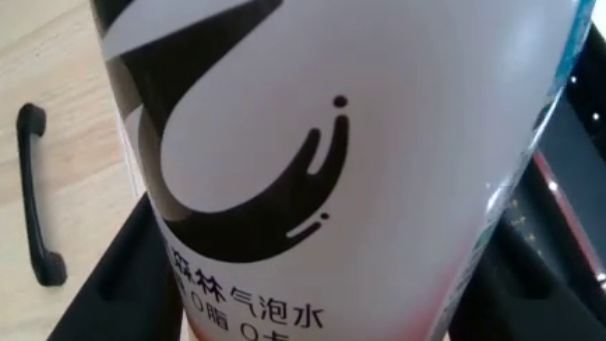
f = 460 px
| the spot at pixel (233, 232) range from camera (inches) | 2.5 |
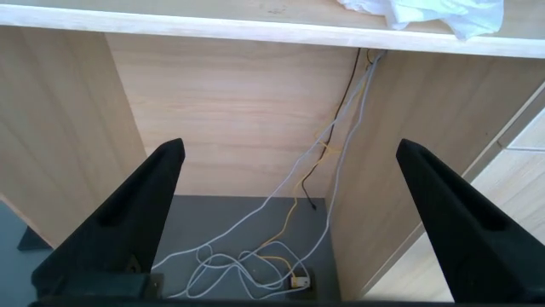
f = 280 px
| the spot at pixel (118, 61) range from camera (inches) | 30.2 |
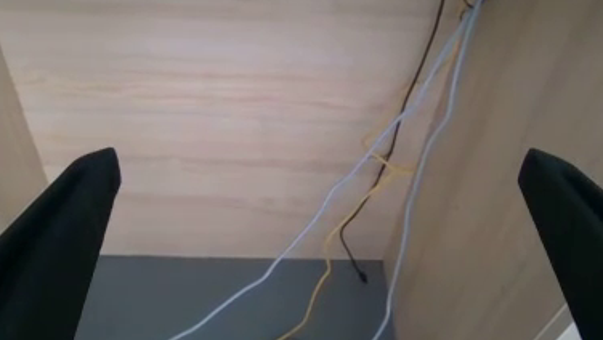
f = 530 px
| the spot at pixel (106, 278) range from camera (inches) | 45.5 |
